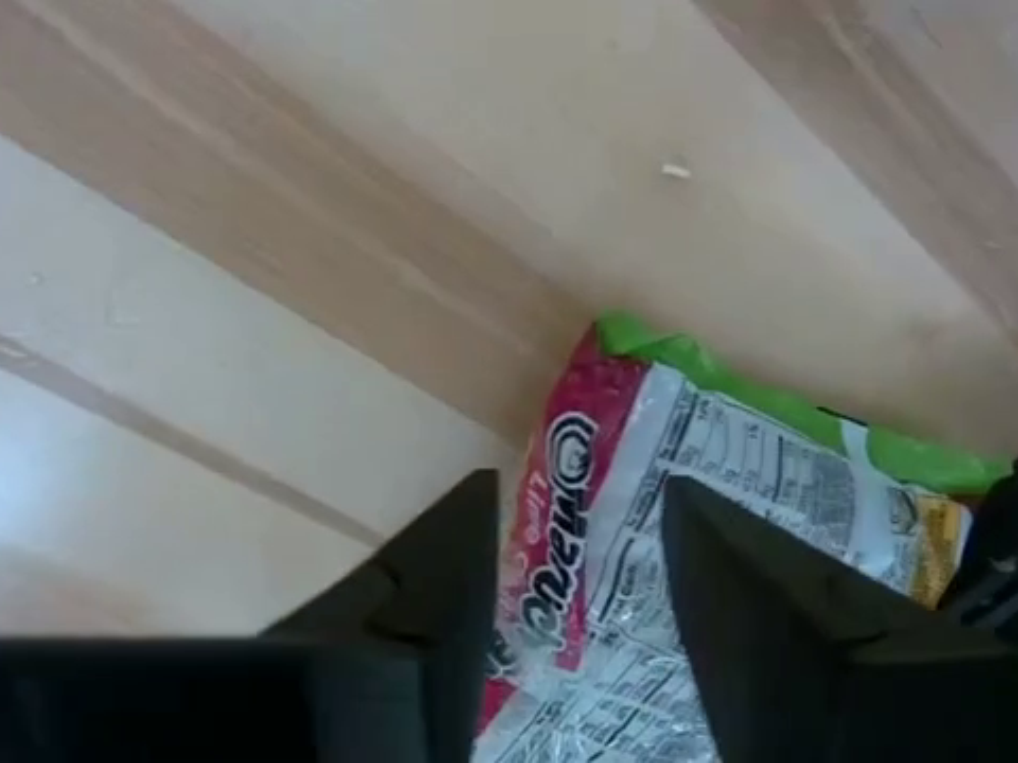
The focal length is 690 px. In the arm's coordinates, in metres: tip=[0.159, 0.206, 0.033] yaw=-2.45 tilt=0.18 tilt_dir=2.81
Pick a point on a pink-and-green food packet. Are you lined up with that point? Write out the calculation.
Pink-and-green food packet: at (633, 524)
Going straight down, the gripper lands at: (568, 436)
Error right in the image ≈ 0.011 m
Error up in the image ≈ -0.016 m
Image right, in the arm's axes = (cos(yaw), sin(yaw)) = (cos(-2.45), sin(-2.45)) = (-0.770, -0.638)
Image up, in the arm's axes = (-sin(yaw), cos(yaw)) = (0.638, -0.770)
Move = error right · image right + error up · image up = 0.011 · (-0.770, -0.638) + (-0.016) · (0.638, -0.770) = (-0.019, 0.005) m
New position = tip + move = (0.159, 0.206) + (-0.019, 0.005) = (0.140, 0.211) m
Length of the move = √((-0.019)² + 0.005²) = 0.01965 m
Lined up (within 0.02 m)? 0.01965 < 0.02, so yes
